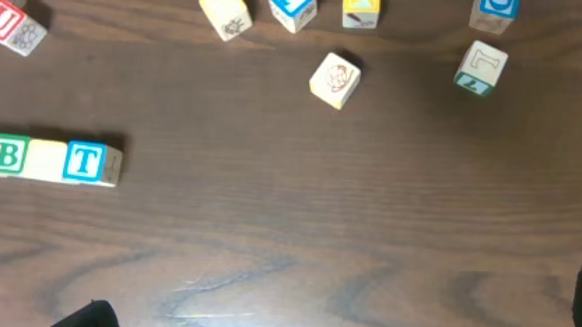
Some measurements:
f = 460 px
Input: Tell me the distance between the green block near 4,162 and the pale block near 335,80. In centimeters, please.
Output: About 26.3 centimeters.
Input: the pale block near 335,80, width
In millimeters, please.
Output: About 33 millimeters.
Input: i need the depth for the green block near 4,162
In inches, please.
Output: About 13.7 inches.
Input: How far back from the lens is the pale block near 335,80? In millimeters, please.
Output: About 362 millimeters.
